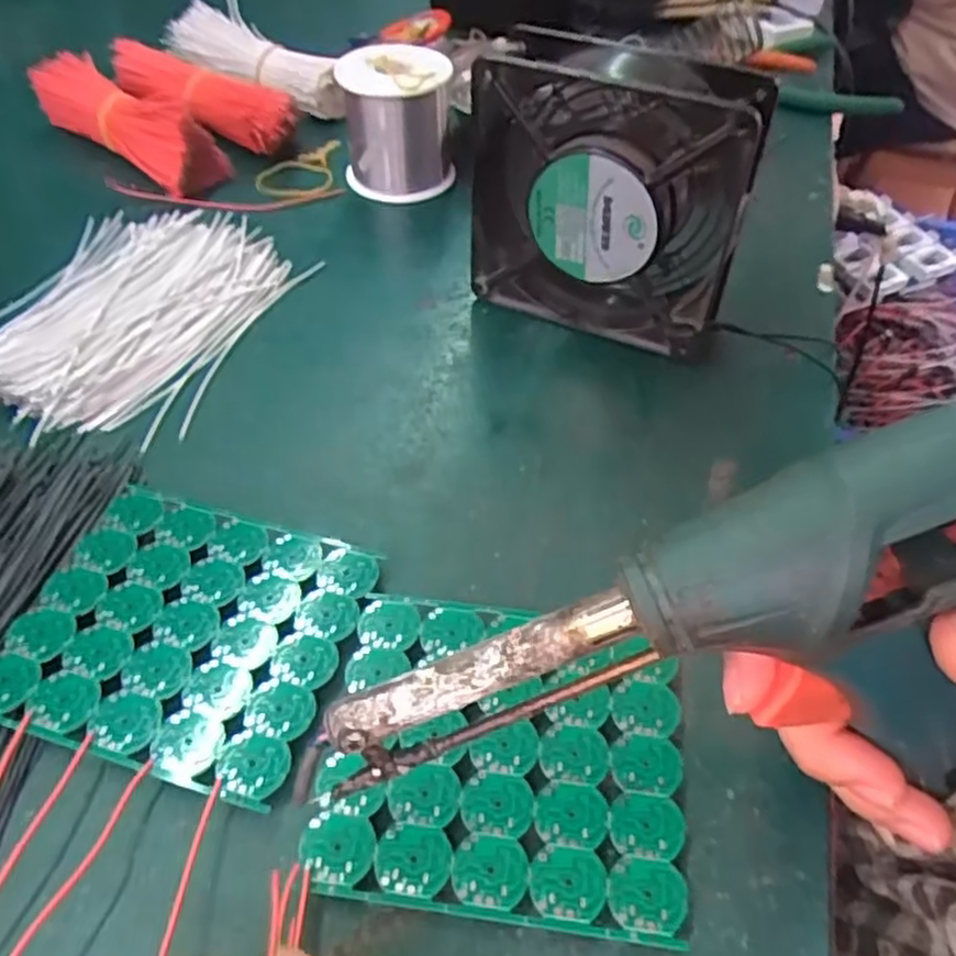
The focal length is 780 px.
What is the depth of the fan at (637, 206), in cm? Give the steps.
Endpoints: (472, 181), (740, 233)
Actual span ~ 12.5 cm
Span in the image = sqrt((740 - 472)**2 + (233 - 181)**2) = 273 px
Distance = focal length * actual span / span in the image = 780 * 12.5 / 273 = 35.7 cm
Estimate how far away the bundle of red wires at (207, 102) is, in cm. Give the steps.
Endpoints: (113, 68), (294, 131)
Actual span ~ 12.6 cm
Span in the image = sqrt((294 - 113)**2 + (131 - 68)**2) = 192 px
Distance = focal length * actual span / span in the image = 780 * 12.6 / 192 = 51.2 cm
